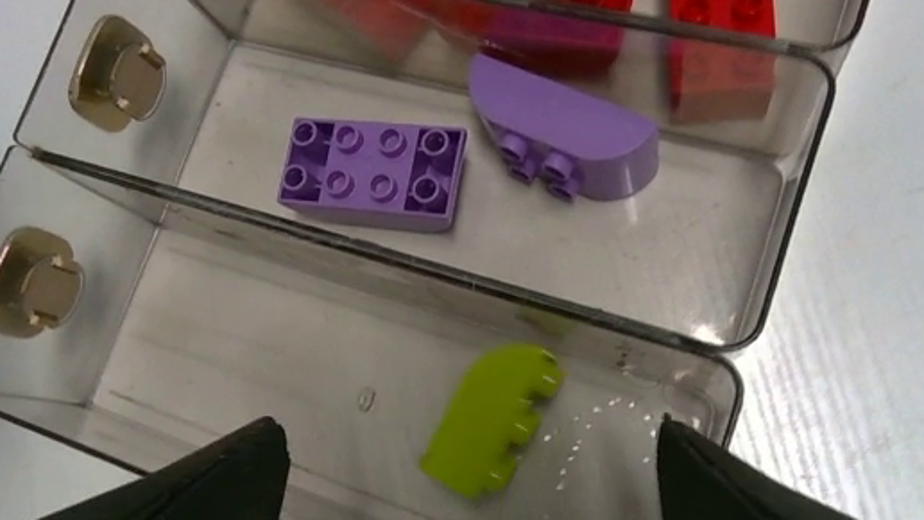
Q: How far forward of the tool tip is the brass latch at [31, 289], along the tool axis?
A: That'd be 0.084 metres.
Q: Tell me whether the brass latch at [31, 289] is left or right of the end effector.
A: My answer: left.
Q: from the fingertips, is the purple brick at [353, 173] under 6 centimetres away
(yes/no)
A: no
